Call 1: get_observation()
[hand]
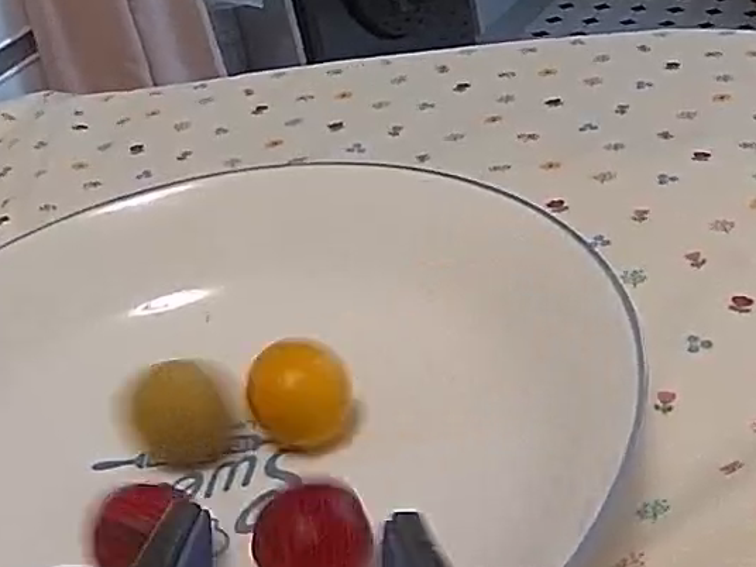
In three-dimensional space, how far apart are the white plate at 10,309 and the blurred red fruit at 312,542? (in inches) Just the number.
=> 5.5
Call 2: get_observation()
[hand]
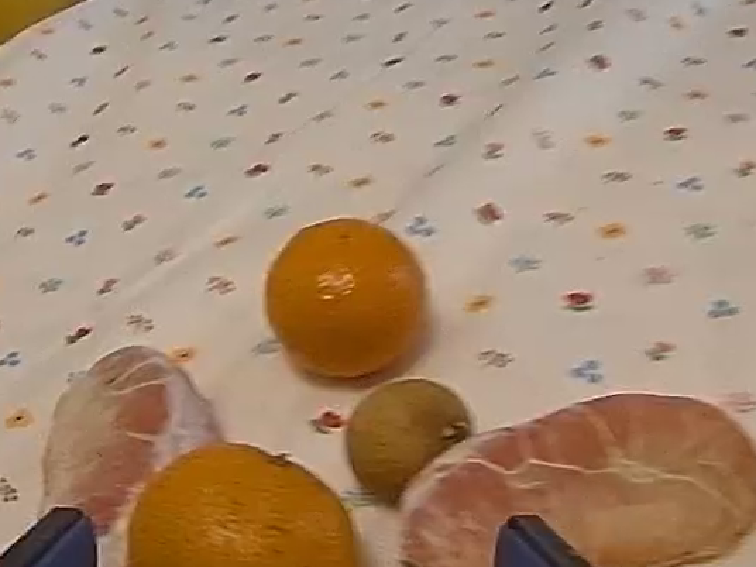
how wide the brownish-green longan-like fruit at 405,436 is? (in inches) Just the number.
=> 1.1
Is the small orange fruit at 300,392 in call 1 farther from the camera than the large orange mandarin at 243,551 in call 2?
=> Yes.
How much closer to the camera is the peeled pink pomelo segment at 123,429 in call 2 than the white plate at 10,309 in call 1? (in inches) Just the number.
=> 2.5
